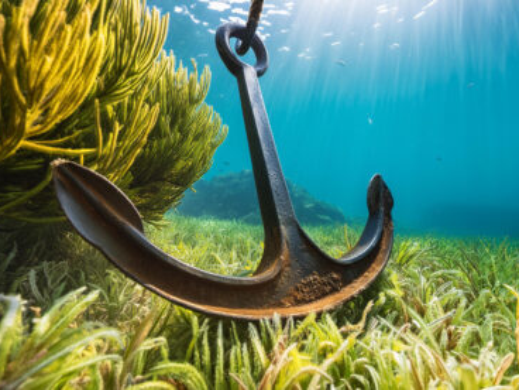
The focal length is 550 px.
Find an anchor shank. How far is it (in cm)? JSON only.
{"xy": [265, 161], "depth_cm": 126.9}
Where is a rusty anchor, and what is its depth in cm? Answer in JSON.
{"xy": [285, 239], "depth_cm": 114.5}
